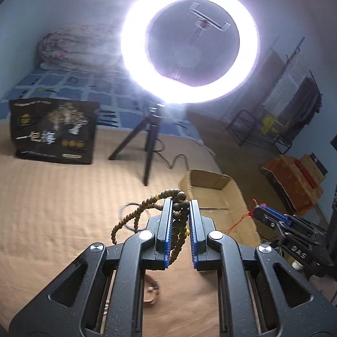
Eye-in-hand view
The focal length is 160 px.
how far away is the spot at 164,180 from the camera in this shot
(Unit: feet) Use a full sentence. The estimated depth of the spot at 164,180 from the camera is 1.5 feet.
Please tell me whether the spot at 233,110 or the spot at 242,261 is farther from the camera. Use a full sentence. Of the spot at 233,110 and the spot at 242,261, the camera is farther from the spot at 233,110.
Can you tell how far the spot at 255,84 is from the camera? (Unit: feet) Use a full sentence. The camera depth at the spot at 255,84 is 5.8 feet.
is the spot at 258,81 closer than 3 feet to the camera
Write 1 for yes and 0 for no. 0
